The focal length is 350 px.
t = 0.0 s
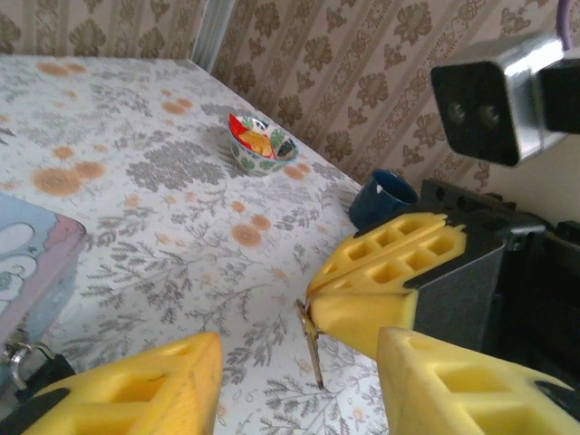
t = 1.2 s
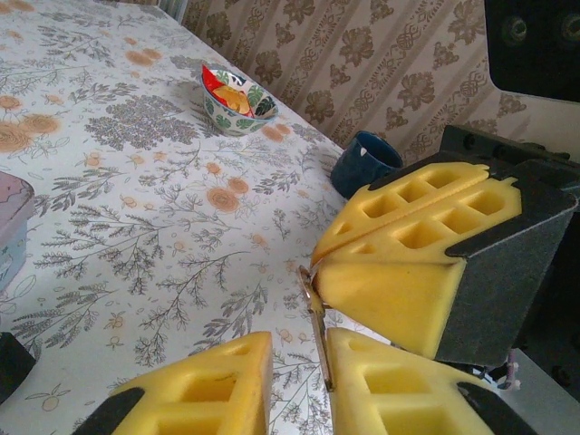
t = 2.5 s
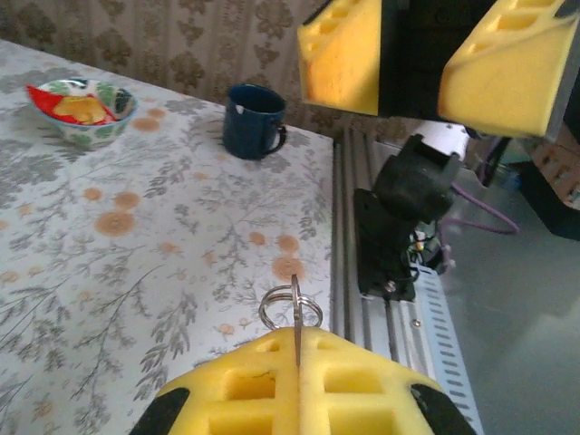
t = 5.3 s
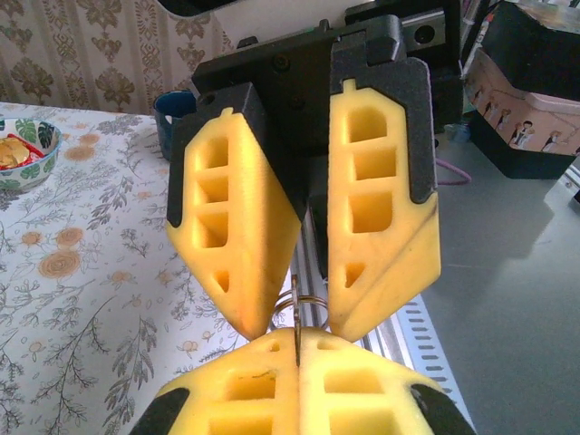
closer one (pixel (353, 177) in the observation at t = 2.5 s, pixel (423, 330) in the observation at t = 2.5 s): Pixel (423, 330) in the observation at t = 2.5 s
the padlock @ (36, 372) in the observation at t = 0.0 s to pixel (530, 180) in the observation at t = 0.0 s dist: 30.3 cm
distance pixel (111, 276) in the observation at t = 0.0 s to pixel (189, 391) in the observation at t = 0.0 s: 30.0 cm
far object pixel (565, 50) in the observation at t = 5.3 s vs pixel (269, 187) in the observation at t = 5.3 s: Pixel (565, 50) in the observation at t = 5.3 s
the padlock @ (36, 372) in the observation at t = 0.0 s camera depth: 22.7 cm
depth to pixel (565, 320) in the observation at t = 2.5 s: 48.1 cm
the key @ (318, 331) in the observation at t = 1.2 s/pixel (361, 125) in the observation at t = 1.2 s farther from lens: Pixel (361, 125) in the observation at t = 1.2 s
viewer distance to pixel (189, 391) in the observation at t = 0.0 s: 6.9 cm
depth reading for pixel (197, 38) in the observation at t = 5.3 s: 60.2 cm
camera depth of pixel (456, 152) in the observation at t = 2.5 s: 38.6 cm
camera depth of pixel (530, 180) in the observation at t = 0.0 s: 15.0 cm
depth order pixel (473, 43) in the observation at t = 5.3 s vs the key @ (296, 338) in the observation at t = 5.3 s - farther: Pixel (473, 43) in the observation at t = 5.3 s
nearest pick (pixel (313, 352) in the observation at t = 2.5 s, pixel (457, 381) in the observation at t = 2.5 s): Pixel (313, 352) in the observation at t = 2.5 s
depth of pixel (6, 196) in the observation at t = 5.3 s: 44.2 cm
